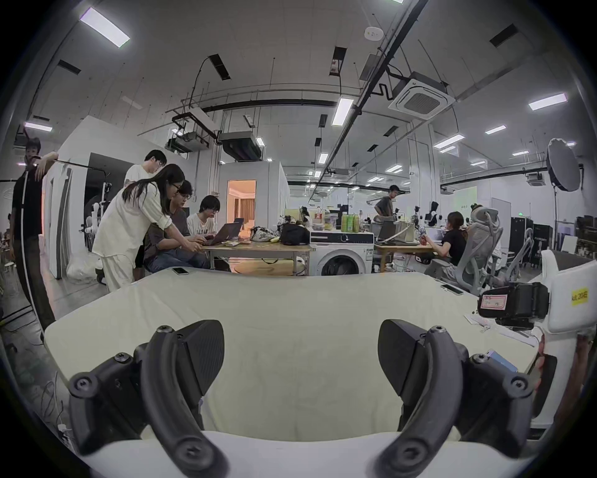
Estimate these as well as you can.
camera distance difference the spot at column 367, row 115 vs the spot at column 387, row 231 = 379 cm
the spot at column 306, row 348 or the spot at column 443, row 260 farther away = the spot at column 443, row 260
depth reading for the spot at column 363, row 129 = 655 cm
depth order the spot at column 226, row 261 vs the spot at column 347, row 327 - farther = the spot at column 226, row 261
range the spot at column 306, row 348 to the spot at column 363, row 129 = 850 cm
